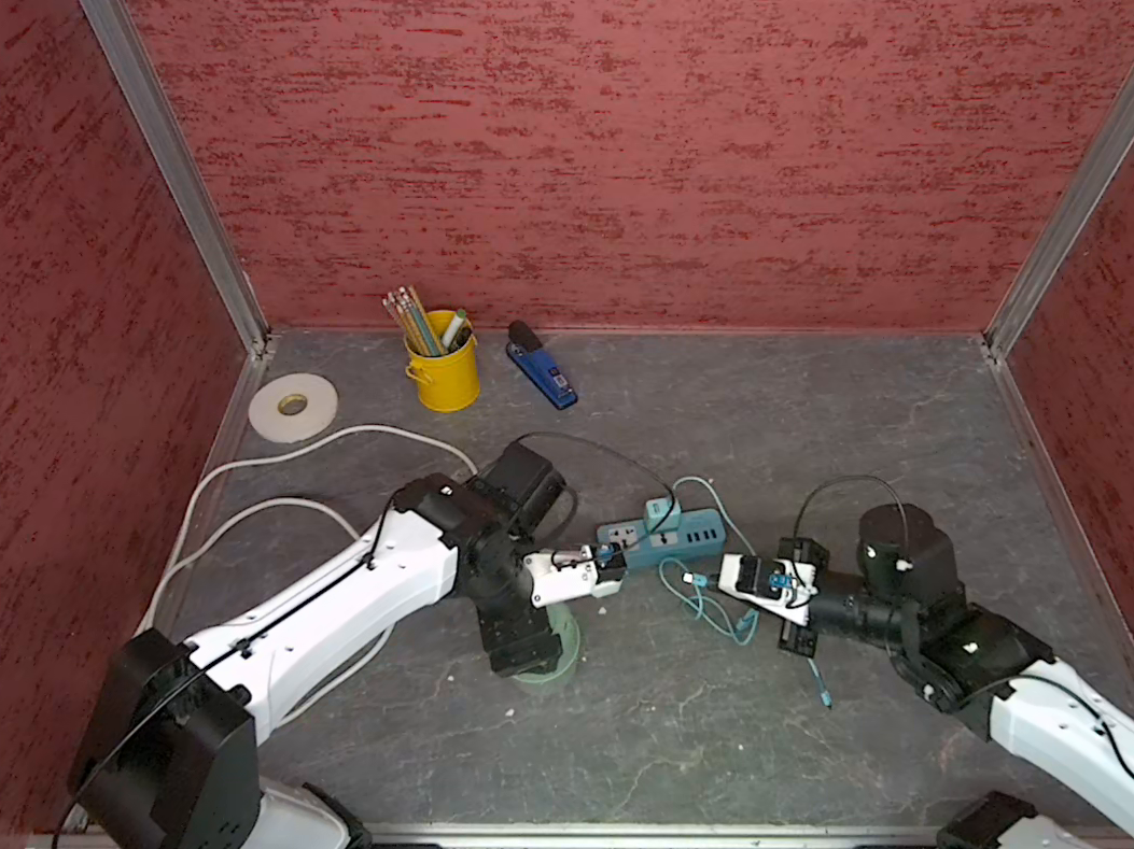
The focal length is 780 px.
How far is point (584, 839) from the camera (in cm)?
79.4
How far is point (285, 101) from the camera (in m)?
0.967
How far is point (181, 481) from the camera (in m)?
1.056
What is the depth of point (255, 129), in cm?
99.6
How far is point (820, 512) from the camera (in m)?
1.035
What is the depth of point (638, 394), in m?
1.159
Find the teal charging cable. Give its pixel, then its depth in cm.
(739, 627), 87.7 cm
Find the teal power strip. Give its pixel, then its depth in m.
(695, 534), 0.971 m
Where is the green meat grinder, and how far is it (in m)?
(564, 624), 0.793 m
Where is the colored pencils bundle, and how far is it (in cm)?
(403, 302), 102.3 cm
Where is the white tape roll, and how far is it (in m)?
(285, 407), 1.132 m
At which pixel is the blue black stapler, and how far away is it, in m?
(522, 345), 1.176 m
